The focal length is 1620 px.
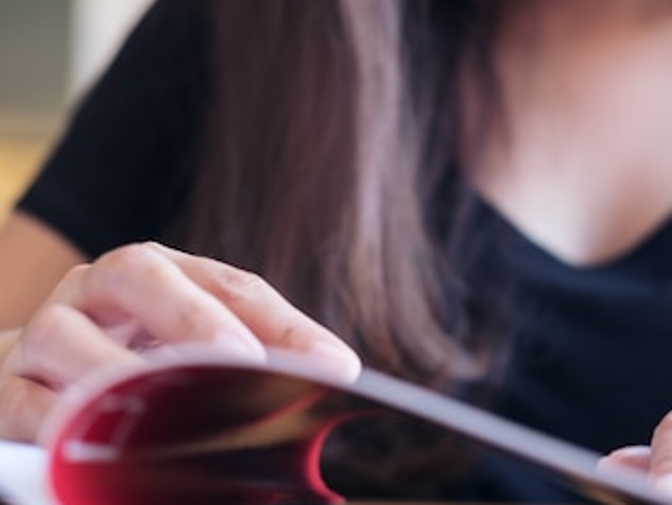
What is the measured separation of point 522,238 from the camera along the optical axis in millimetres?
961

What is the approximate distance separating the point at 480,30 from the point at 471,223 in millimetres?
152

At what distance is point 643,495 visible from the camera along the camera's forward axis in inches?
16.5

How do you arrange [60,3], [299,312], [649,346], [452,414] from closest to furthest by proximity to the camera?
[452,414], [299,312], [649,346], [60,3]

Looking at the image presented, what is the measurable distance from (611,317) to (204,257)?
1.36 feet

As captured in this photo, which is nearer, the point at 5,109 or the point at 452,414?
the point at 452,414

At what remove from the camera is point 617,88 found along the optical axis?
1.03 m

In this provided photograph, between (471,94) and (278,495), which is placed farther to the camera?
(471,94)

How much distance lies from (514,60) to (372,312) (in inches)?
10.0

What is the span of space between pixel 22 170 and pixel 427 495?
3271 millimetres

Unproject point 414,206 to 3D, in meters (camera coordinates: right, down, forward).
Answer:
(0.05, -0.03, 0.94)

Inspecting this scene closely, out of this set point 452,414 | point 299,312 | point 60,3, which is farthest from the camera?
point 60,3

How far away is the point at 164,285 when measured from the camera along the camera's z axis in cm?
54

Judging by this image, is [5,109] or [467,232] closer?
[467,232]

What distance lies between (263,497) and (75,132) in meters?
0.54

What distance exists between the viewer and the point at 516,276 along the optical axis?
0.95 m

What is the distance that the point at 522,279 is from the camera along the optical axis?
3.12ft

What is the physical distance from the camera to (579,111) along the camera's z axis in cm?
103

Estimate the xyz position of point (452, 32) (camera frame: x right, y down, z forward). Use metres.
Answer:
(0.07, -0.14, 1.04)

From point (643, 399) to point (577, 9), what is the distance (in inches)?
11.7

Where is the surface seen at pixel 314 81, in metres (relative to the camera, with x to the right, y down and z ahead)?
(-0.01, -0.10, 0.93)

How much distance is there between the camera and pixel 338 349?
488 mm

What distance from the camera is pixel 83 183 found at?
1.05 metres
